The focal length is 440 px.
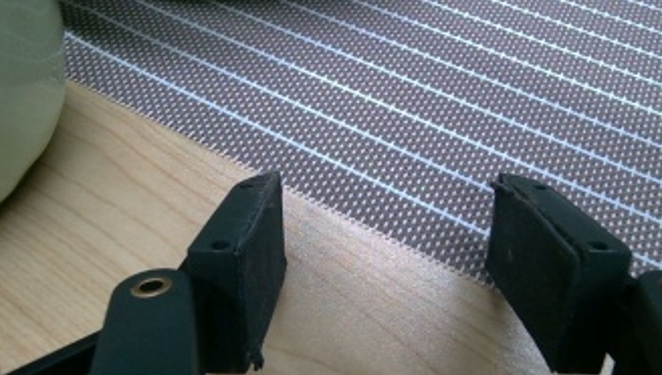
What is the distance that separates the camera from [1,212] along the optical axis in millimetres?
118

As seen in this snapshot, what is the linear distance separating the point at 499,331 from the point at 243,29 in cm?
12.2

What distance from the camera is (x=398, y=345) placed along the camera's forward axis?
3.83 inches

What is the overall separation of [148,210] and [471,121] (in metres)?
0.09

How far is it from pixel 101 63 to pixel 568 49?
0.501 feet

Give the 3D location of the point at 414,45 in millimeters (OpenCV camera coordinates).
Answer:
(28, -47, 145)

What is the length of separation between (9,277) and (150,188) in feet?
0.12

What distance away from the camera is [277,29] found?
151 mm

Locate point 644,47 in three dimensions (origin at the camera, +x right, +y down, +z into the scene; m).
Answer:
(0.106, -0.047, 0.143)

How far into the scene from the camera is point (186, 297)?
6.3 centimetres

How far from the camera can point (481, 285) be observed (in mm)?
104

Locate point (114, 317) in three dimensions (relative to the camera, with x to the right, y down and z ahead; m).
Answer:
(-0.029, 0.017, 0.059)

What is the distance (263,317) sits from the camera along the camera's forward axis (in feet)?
0.26

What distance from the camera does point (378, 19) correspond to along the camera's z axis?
15.2 cm

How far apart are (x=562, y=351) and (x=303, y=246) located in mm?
62

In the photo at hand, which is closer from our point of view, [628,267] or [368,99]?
[628,267]

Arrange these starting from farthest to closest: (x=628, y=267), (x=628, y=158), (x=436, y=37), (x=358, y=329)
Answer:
(x=436, y=37) > (x=628, y=158) > (x=358, y=329) > (x=628, y=267)

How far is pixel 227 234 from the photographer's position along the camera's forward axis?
0.07 meters

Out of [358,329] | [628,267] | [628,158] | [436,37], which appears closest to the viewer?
[628,267]

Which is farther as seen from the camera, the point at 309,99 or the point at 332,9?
the point at 332,9

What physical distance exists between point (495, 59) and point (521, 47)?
0.037ft

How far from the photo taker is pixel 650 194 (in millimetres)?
114
